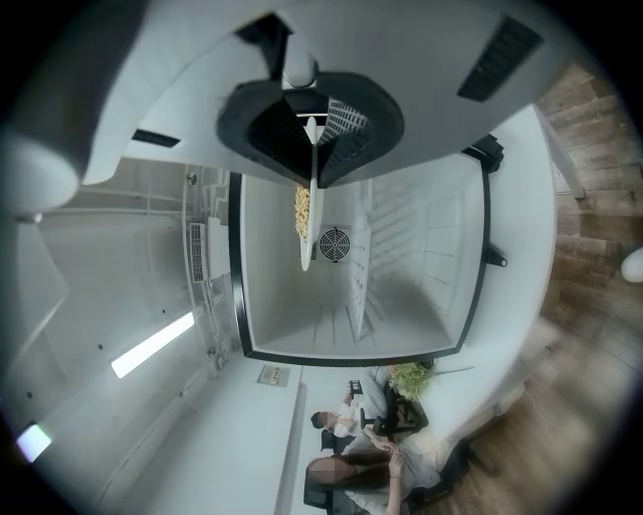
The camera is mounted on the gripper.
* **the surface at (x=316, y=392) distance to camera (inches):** 76.0
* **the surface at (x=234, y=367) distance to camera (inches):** 89.2
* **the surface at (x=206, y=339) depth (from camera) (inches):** 80.5
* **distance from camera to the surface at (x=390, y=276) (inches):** 15.7
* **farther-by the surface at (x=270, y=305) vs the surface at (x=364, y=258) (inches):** 1.8
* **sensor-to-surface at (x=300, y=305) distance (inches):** 15.9
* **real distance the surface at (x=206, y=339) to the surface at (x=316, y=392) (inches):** 79.6
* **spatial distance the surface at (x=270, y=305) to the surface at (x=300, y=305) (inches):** 4.9
